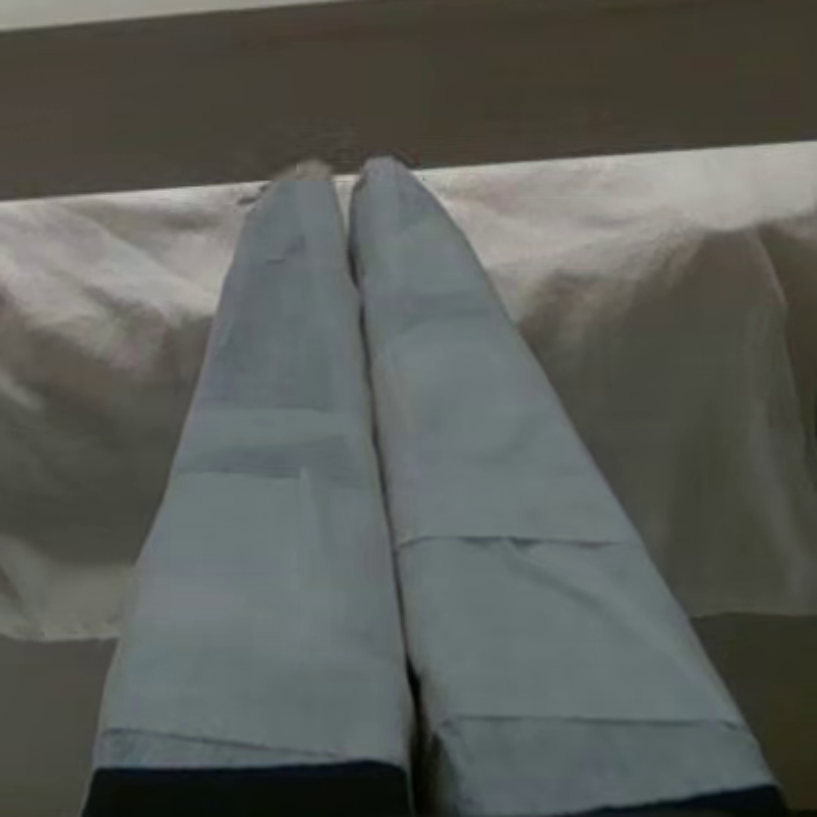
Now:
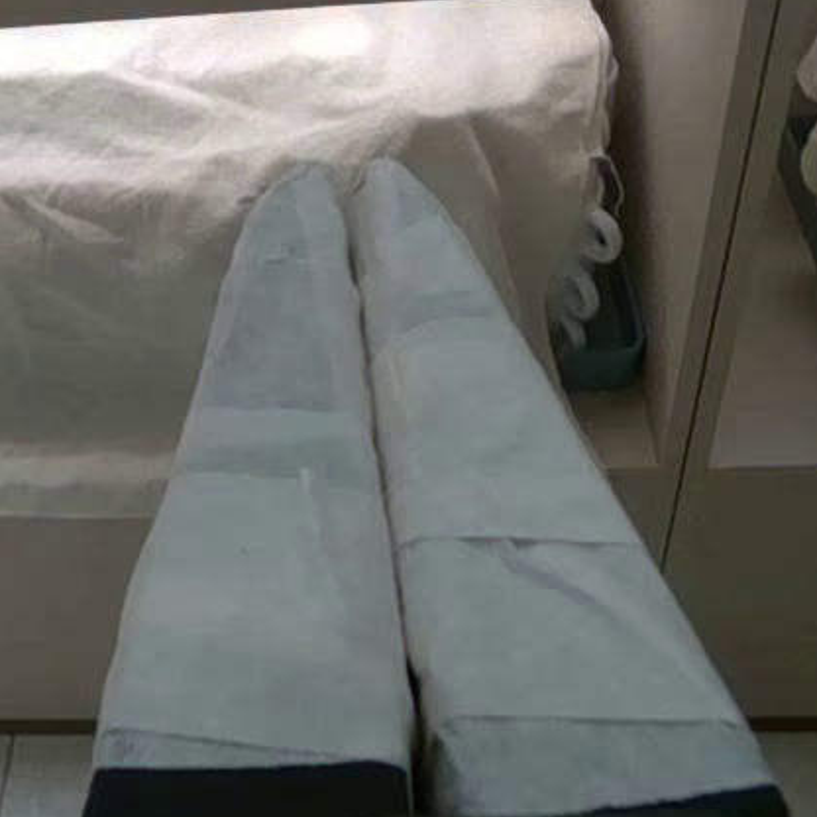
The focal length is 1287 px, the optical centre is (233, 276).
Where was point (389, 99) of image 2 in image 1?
[667, 209]
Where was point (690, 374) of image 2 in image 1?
out of view
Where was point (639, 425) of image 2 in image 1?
out of view
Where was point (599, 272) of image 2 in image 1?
out of view
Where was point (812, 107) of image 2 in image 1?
out of view
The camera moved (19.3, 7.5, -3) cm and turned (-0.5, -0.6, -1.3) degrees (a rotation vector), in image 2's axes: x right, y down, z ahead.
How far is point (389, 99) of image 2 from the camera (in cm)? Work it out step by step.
Same point in image 1: (667, 209)
Lens distortion: small
Without the rotation = (667, 209) rotated by (0.5, 0.6, 1.3) degrees = (684, 208)
Shift in x = 684 - 389 = 295 px
Pixels from centre = 684 - 233 = 451 px
Depth = (focal length * move right - pixels from centre * move ahead) / shift = (1287 * 19.3 - 451 * (-3)) / 295 = (24839.1 - (-1353)) / 295 = 26192.1 / 295 = 88.8 cm
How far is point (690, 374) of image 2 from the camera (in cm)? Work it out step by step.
Same point in image 1: out of view, so can't triangulate
Depth: about 84.3 cm
